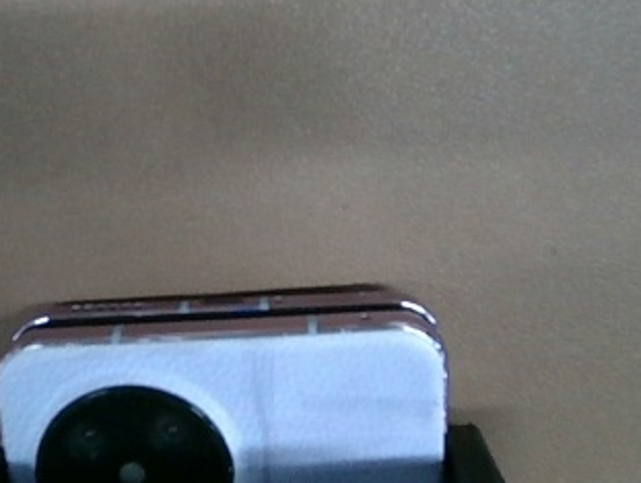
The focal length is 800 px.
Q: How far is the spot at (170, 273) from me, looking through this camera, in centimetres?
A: about 13.6 cm
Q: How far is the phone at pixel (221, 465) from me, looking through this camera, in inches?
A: about 5.2 in
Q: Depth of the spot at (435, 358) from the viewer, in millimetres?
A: about 133 mm
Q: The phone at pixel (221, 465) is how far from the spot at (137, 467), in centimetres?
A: about 1.4 cm
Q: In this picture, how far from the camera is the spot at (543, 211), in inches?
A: about 5.5 in
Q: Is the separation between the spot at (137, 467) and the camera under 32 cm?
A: yep
